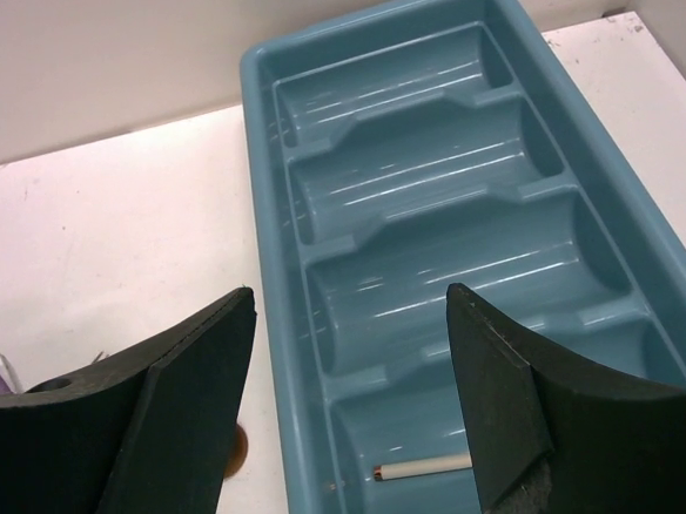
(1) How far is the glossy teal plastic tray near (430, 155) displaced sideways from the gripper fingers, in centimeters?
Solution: right: 7.2 centimeters
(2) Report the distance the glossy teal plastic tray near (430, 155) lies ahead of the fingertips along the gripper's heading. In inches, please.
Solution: about 11.3 inches
